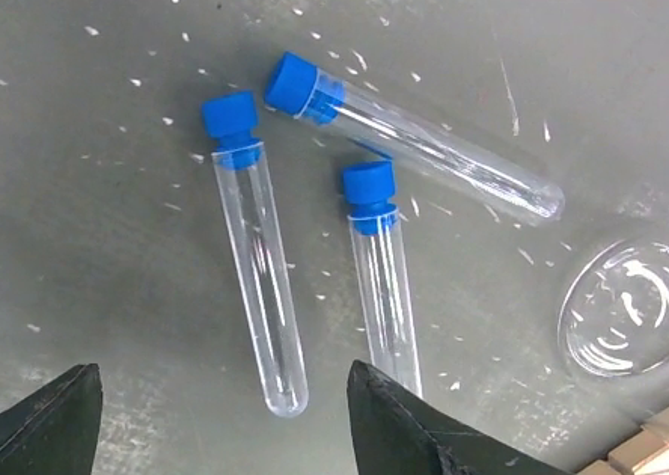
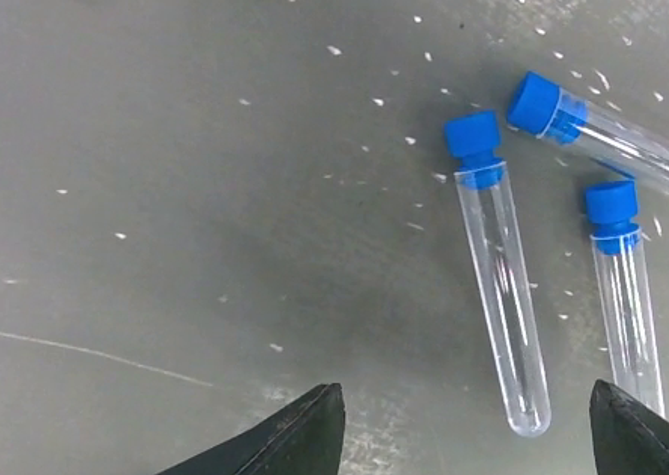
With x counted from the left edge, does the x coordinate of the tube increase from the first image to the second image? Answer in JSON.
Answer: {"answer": "yes"}
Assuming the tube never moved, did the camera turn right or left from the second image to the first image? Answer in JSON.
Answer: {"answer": "right"}
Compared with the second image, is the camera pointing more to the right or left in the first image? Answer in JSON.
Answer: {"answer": "right"}
